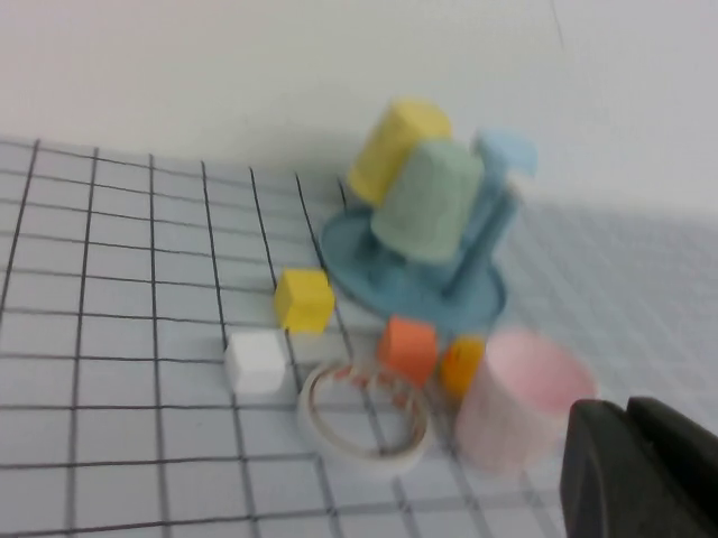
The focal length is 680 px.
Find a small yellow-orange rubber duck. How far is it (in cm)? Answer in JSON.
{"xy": [462, 358], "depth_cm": 50.5}
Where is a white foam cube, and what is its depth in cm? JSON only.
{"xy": [255, 359], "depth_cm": 44.7}
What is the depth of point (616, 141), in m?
0.816
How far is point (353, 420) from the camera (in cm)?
46.6
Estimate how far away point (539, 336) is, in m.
0.471
